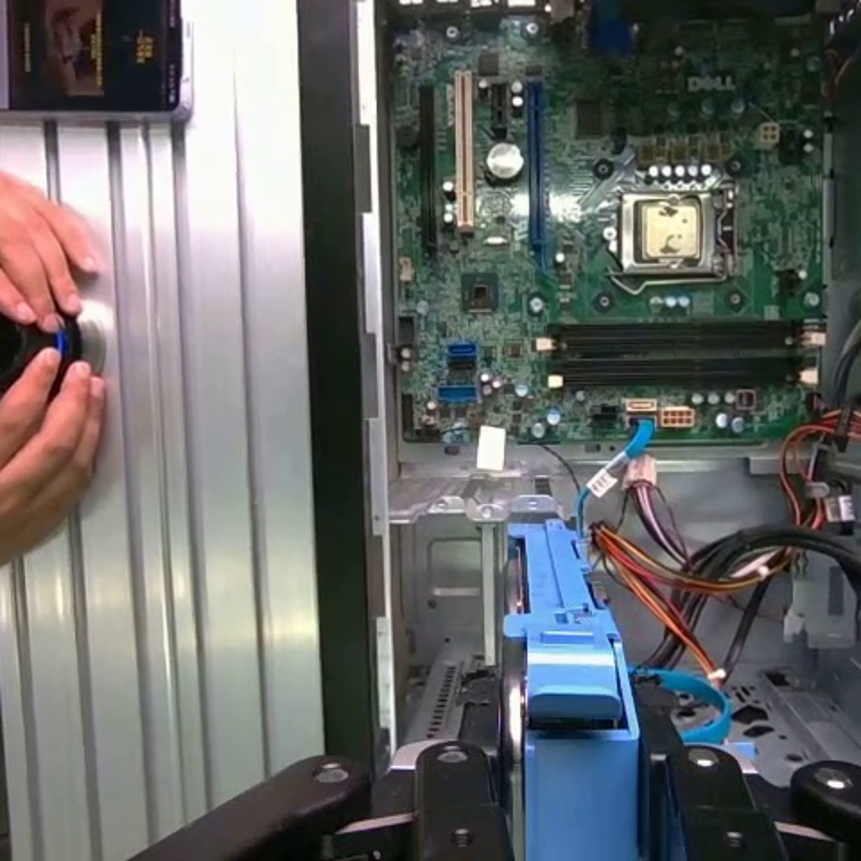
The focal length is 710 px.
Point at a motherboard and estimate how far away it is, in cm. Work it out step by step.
Pixel: (610, 187)
Opposite edges: (393, 226), (822, 226)
Size in the image = 822 − 393 = 429 px
Actual size ≈ 24.6 cm
Depth = focal length × actual size ÷ size in the image = 710 × 24.6 ÷ 429 = 40.7 cm
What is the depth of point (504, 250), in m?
0.408
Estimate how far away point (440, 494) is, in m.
0.335
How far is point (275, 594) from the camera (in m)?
0.445
